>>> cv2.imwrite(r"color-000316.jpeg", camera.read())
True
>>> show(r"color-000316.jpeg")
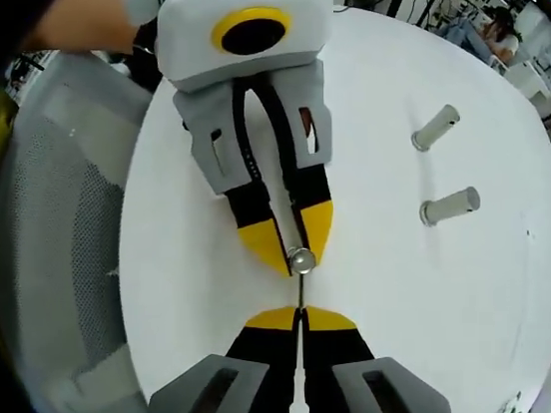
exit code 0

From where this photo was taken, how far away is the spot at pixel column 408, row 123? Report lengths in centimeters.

19.6 cm

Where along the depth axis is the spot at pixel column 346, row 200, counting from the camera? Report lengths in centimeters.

17.6 cm

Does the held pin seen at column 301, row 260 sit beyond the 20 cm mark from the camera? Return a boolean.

false

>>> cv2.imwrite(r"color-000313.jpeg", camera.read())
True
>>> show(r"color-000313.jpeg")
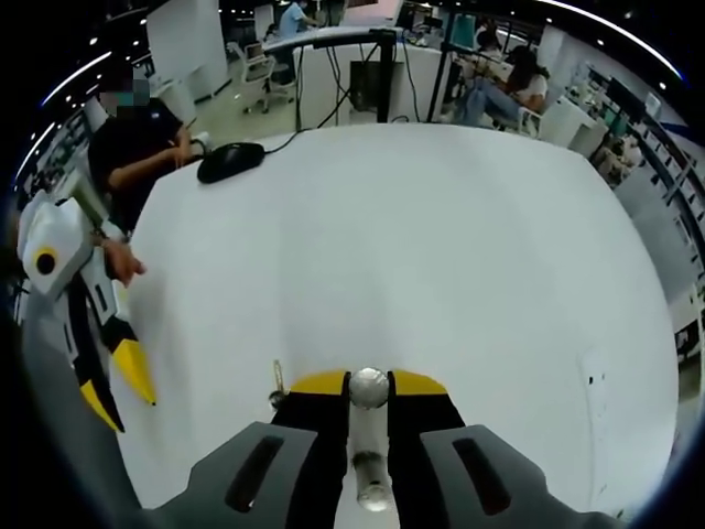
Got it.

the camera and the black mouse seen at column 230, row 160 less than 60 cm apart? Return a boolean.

true

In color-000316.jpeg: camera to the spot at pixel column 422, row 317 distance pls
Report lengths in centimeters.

14.6 cm

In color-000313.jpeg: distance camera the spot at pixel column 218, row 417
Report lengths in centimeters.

14.2 cm

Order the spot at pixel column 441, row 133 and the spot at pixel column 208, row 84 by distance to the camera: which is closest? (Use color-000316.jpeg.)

the spot at pixel column 208, row 84

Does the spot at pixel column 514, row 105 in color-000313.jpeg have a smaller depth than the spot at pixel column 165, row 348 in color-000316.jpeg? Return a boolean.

false

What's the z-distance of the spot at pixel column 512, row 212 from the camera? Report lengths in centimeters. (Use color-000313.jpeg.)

26.4 cm

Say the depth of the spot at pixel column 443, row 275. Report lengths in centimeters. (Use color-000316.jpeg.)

15.5 cm

